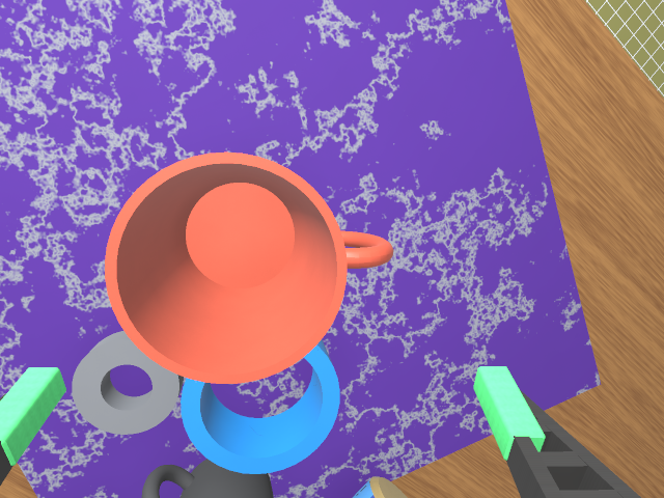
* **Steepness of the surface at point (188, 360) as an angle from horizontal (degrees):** 89
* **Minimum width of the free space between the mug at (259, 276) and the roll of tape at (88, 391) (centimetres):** 4.8
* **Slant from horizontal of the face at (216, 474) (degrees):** 87
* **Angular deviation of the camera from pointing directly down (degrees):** 13
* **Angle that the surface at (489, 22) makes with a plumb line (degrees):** 90
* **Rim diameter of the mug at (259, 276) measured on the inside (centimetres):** 8.8
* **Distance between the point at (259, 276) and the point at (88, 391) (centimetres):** 13.2
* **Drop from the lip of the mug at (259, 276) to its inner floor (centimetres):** 12.1
